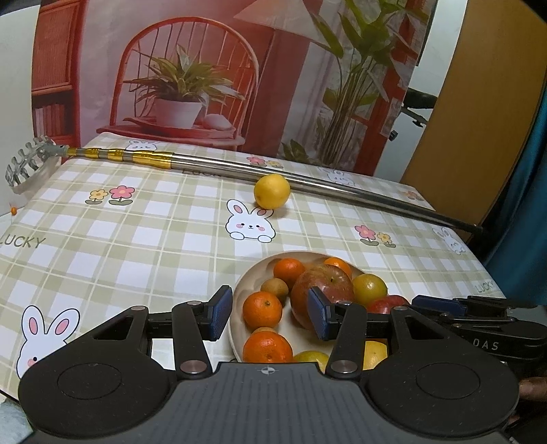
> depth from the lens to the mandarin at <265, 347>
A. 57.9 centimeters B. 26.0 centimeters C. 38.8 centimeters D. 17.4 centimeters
D
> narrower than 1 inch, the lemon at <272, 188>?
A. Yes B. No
B
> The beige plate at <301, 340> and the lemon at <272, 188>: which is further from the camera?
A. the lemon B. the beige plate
A
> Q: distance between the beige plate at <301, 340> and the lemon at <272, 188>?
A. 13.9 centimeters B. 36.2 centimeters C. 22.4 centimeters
C
